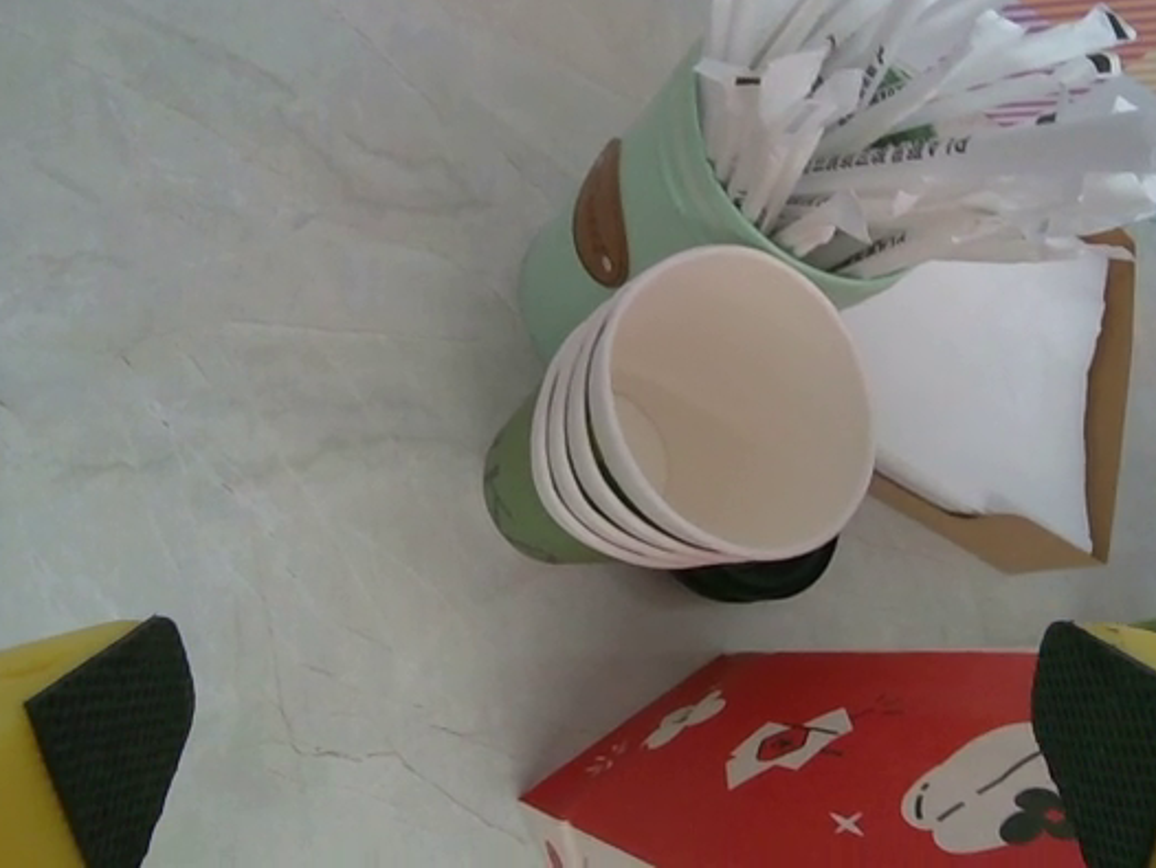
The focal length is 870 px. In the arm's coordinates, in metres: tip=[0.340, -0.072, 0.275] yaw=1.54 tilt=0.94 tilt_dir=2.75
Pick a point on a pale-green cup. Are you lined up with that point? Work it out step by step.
Pale-green cup: at (649, 203)
Spot straight below the gripper: (293, 695)
Gap right in the image ≈ 0.077 m
Gap up in the image ≈ 0.150 m
Image right, in the arm's axes = (cos(yaw), sin(yaw)) = (cos(1.54), sin(1.54)) = (0.031, 1.000)
Image up, in the arm's axes = (-sin(yaw), cos(yaw)) = (-1.000, 0.031)
Move = gap right × image right + gap up × image up = 0.077 × (0.031, 1.000) + 0.150 × (-1.000, 0.031) = (-0.148, 0.082) m
Goal = tip + move = (0.340, -0.072) + (-0.148, 0.082) = (0.192, 0.010) m
Length of the move = √((-0.148)² + 0.082²) = 0.169 m
Lined up (within 0.02 m)? 0.169 ≥ 0.02, so no
